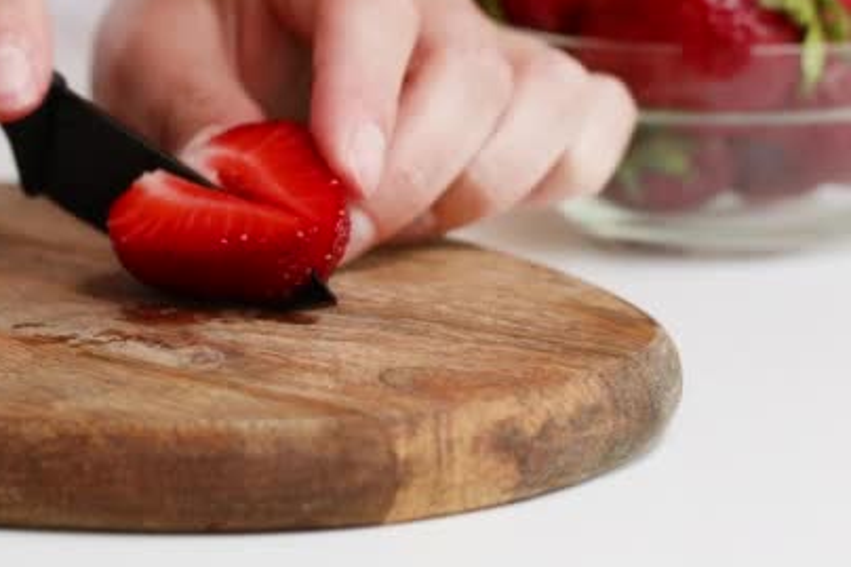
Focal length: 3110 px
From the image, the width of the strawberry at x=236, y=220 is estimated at 0.03 meters.
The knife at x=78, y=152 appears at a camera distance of 0.62 meters.
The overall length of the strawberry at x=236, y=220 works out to 0.04 meters.
